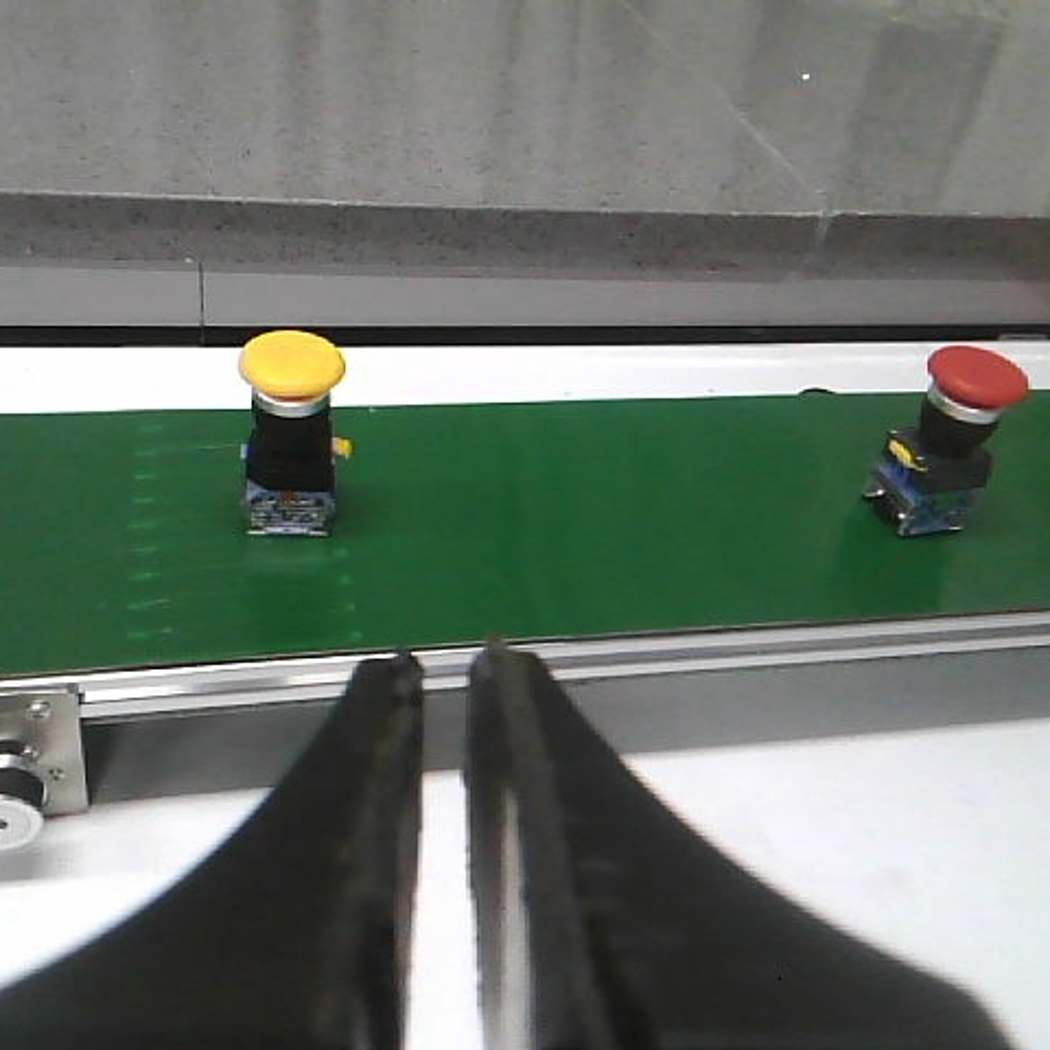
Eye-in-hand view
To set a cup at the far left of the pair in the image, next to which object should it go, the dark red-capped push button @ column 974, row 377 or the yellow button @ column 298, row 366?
the yellow button
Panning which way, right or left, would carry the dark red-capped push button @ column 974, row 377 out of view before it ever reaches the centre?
left
